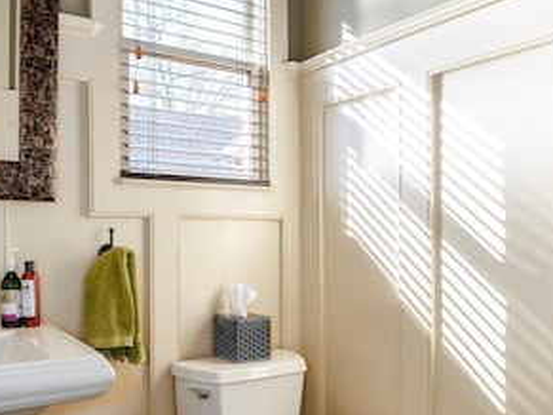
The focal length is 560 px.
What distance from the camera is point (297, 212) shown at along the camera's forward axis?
2205mm

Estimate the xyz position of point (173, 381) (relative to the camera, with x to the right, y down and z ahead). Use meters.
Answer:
(-0.35, 0.59, 1.85)

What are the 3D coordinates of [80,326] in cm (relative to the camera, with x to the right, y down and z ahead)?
(-62, 37, 167)

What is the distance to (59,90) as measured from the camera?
166 centimetres

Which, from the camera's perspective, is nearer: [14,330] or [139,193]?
[14,330]

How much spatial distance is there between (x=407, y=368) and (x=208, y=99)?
1110mm

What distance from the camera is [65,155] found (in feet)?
5.45

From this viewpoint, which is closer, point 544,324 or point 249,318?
point 544,324

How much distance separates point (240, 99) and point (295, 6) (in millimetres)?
470

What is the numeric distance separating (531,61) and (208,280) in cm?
115

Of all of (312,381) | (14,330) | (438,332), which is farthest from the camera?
(312,381)

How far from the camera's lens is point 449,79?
1.72 m

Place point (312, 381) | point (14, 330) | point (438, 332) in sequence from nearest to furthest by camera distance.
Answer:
point (14, 330)
point (438, 332)
point (312, 381)

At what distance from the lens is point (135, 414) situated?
5.84 ft

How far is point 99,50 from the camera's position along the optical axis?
5.69ft

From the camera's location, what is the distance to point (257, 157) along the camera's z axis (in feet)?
6.98

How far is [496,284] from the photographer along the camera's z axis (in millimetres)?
1598

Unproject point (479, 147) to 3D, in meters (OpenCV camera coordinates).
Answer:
(0.54, -0.16, 1.64)

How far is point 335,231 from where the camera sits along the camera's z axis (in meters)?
2.07

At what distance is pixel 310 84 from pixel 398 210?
63 centimetres

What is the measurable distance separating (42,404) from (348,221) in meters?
1.24

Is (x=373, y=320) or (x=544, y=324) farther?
(x=373, y=320)

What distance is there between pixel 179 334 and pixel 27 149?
0.79 meters
